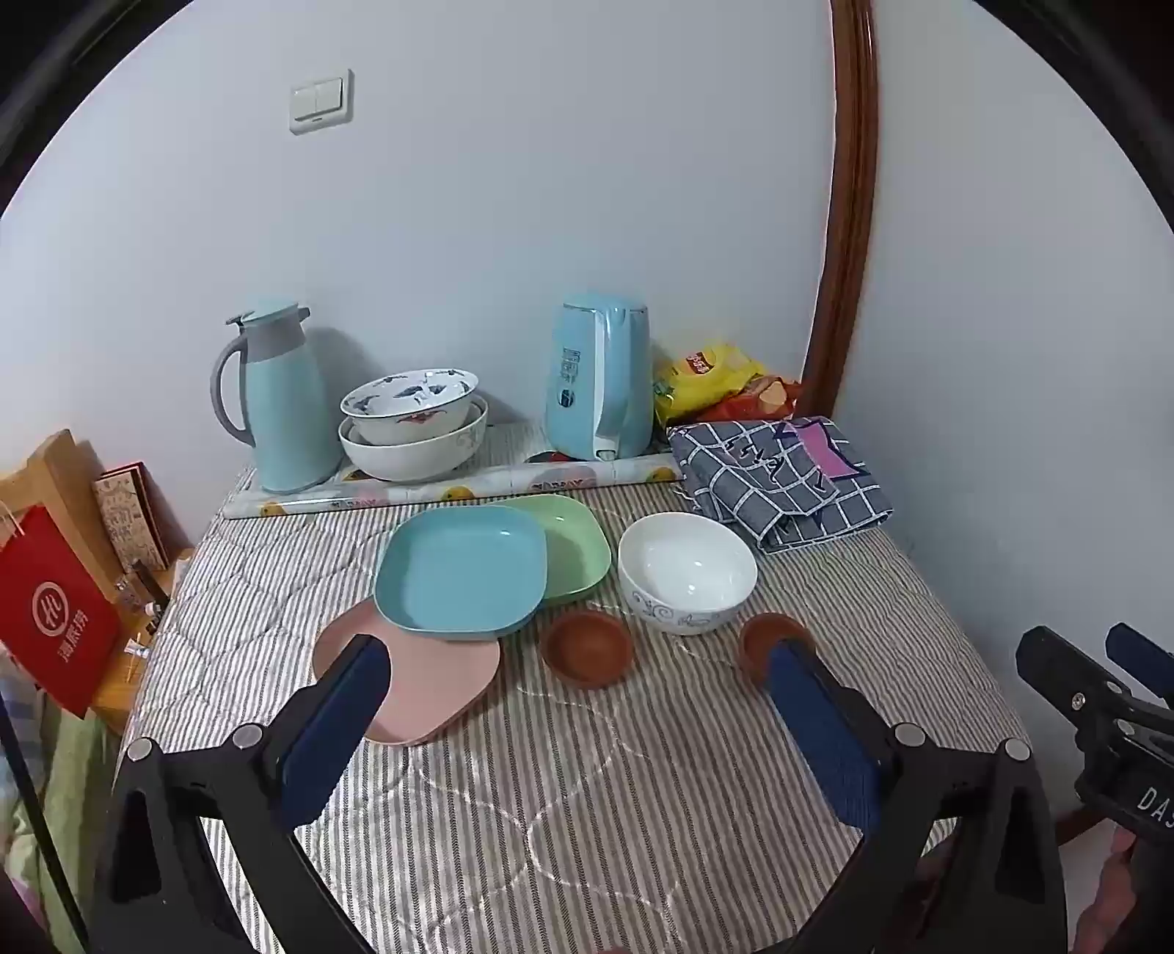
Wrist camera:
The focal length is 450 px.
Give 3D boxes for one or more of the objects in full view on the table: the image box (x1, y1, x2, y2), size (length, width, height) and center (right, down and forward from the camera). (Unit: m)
- small brown bowl: [540, 610, 634, 689], [0.068, 0.065, 0.028], [0.001, 0.142, 0.340] m
- small brown bowl: [739, 613, 816, 687], [0.084, 0.049, 0.029], [0.160, 0.145, 0.349] m

